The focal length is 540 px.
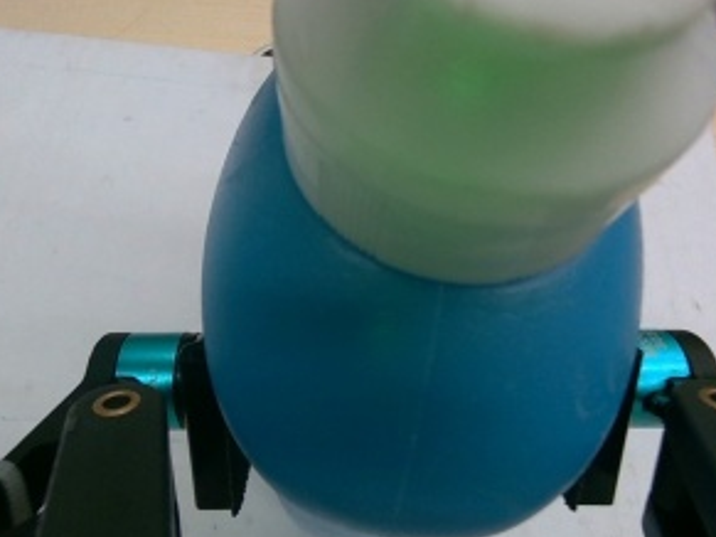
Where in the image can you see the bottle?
[424,385]

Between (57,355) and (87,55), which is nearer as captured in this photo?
(57,355)

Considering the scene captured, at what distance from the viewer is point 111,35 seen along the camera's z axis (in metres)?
0.32

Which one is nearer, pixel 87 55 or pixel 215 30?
pixel 87 55

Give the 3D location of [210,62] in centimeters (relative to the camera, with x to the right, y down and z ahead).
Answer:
(-8.1, -11.3, 29.0)

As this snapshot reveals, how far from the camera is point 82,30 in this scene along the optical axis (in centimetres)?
31.9

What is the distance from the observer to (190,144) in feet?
0.87

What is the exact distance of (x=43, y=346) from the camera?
8.48 inches

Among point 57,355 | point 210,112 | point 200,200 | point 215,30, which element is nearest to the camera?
point 57,355

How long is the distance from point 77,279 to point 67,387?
4.8 centimetres

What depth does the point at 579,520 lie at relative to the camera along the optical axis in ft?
0.67

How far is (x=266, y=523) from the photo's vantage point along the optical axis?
0.637 feet

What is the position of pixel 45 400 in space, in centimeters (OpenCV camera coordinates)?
(-12.5, 5.3, 20.6)

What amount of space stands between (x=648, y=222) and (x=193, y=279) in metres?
0.22

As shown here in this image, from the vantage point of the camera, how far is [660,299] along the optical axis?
250mm

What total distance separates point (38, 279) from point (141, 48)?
0.14m

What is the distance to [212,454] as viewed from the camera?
0.08m

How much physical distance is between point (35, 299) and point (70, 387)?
1.76 inches
